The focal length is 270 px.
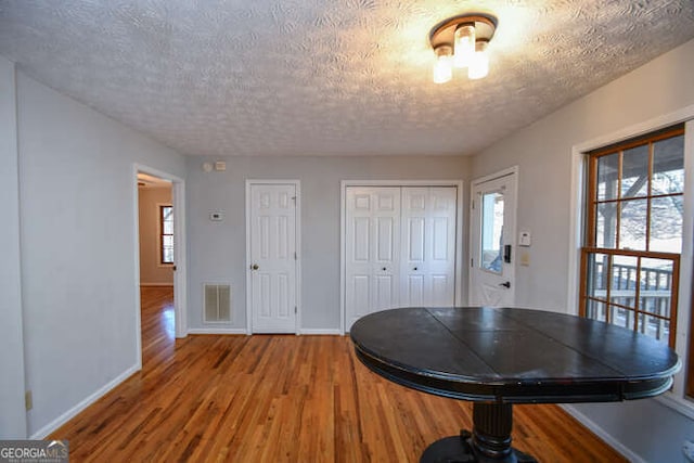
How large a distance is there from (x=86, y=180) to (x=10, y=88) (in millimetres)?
708

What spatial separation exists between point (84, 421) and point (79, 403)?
15cm

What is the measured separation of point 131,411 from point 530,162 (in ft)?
12.7

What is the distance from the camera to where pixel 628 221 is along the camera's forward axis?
5.66 ft

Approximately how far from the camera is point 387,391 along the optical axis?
235 cm

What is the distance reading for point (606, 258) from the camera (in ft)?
6.10

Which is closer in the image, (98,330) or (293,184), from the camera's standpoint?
(98,330)

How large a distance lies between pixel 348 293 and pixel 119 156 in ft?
9.17

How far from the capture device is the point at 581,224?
199 cm

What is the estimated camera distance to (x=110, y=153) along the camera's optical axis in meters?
2.32

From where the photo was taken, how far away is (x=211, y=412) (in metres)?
2.07

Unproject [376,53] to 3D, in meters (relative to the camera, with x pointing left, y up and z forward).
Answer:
(-0.16, 0.94, 1.44)

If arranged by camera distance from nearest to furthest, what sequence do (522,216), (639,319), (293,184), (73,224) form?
(639,319) → (73,224) → (522,216) → (293,184)

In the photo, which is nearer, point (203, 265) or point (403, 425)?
point (403, 425)

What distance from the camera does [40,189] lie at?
5.76 ft

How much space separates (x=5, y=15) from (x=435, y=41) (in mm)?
1940

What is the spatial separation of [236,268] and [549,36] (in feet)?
11.8

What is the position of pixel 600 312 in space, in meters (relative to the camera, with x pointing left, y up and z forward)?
(-1.78, -0.57, 1.90)

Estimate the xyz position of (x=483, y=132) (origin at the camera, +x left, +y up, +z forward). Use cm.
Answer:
(-134, 97, 265)

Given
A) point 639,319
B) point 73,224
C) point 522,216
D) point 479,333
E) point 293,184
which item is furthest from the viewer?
point 293,184

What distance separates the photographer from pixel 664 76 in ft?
4.74

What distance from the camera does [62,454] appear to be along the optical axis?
164 cm
